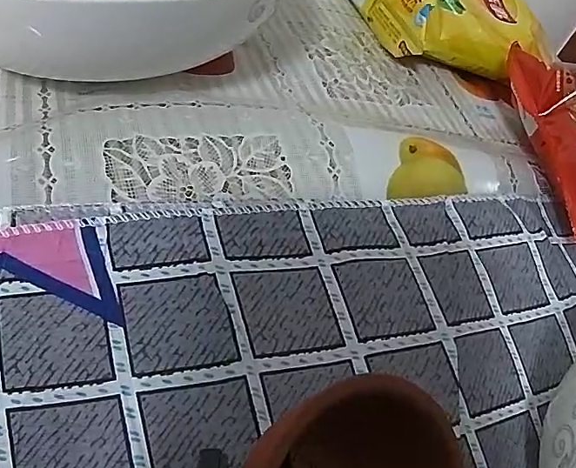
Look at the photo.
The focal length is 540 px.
[INFO] nearer to lens (pixel <514, 269> / pixel <154, 294>): pixel <154, 294>
[INFO] pixel <393, 451> z-depth (cm): 13
[INFO] pixel <393, 451>–pixel <175, 146> distance (cm): 15
[INFO] pixel <514, 269> to pixel <145, 171> dist (cm): 18
[INFO] camera range to pixel <268, 405> (cm): 17
